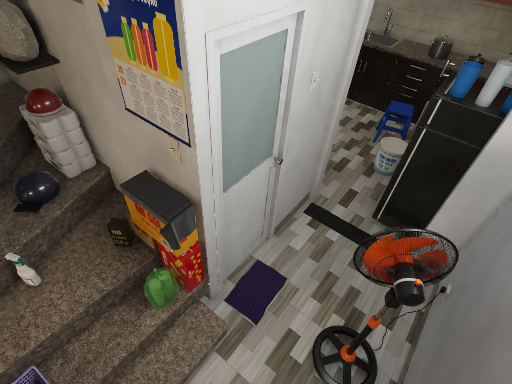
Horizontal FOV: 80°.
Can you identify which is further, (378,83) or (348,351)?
(378,83)

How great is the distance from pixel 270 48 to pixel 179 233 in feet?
3.340

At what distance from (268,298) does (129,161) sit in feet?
4.607

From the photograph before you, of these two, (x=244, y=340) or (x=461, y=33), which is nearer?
(x=244, y=340)

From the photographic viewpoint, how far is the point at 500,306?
126.3cm

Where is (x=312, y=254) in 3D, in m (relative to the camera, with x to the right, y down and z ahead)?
(0.491, 0.543, 2.644)

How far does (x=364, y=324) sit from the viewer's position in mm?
2238

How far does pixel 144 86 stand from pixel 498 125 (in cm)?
208.2

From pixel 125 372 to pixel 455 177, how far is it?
2.557 metres

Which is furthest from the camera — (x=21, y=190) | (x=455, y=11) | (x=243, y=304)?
(x=455, y=11)

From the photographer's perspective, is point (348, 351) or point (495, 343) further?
point (348, 351)

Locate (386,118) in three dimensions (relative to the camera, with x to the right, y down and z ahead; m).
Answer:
(1.578, -0.889, 3.682)

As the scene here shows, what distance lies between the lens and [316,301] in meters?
2.342

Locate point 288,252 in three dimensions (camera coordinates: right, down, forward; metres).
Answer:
(0.282, 0.525, 2.644)

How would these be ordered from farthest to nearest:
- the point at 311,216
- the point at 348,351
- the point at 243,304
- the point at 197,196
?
the point at 311,216 > the point at 243,304 > the point at 348,351 > the point at 197,196

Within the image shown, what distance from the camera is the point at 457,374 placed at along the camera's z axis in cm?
128.5

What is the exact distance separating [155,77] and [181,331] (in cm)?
155.4

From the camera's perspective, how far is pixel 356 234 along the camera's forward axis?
2.829 m

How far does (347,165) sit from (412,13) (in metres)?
2.351

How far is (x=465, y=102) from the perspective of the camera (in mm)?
1992

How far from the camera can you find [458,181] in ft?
7.353

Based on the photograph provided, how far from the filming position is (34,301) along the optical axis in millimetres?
1635

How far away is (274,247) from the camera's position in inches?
105.22
